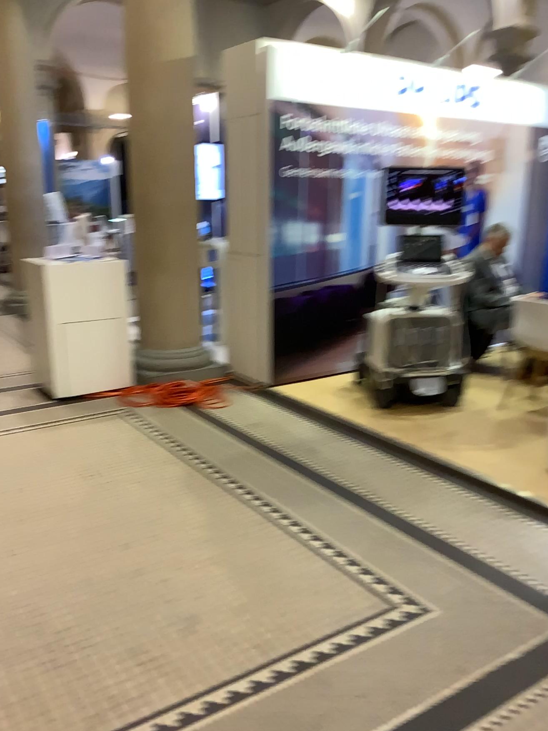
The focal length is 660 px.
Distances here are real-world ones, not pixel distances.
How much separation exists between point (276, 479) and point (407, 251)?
191cm

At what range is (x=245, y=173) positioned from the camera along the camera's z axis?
4845 millimetres

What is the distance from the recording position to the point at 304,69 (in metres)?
4.77

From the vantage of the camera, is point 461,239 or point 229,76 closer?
point 461,239

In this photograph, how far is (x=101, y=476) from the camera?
139 inches

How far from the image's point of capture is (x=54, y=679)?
203 cm

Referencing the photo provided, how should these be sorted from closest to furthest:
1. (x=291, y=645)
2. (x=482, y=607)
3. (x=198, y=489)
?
(x=291, y=645) → (x=482, y=607) → (x=198, y=489)

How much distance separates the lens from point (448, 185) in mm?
4429

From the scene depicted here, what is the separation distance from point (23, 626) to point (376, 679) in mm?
1203

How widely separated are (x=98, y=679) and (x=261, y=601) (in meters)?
0.64

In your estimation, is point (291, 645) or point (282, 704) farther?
point (291, 645)

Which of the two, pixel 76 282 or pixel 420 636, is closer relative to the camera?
pixel 420 636

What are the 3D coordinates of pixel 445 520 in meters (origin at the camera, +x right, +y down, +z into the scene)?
(0.78, 0.71, 3.05)

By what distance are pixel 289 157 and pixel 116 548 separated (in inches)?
124

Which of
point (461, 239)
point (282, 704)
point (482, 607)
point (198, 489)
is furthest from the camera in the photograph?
point (461, 239)

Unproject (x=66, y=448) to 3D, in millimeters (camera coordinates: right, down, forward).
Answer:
(-1219, 489, 3903)

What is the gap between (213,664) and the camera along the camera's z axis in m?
2.10

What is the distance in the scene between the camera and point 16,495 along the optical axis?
3282mm

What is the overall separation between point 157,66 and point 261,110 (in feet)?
3.05

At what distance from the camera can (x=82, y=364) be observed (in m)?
4.90

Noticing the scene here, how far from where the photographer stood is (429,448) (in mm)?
3887

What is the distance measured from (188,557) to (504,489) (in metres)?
1.63

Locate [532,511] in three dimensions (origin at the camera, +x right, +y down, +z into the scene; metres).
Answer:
(1.22, 0.69, 3.14)
